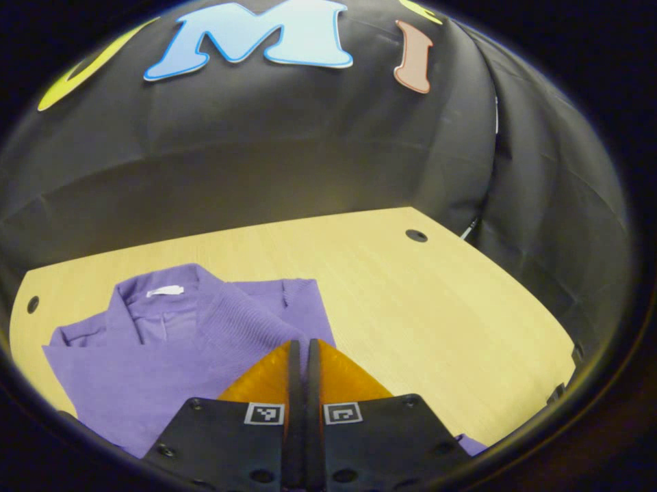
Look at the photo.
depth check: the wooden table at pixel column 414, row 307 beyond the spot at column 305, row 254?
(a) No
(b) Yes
(a) No
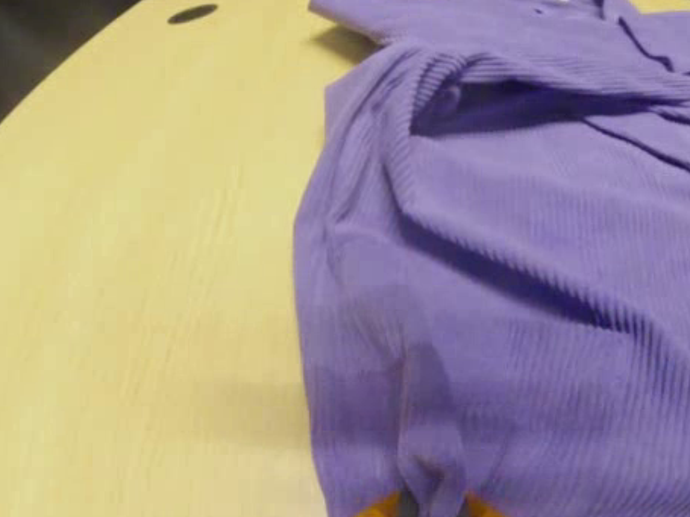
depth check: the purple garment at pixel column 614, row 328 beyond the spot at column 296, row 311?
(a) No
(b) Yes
(a) No
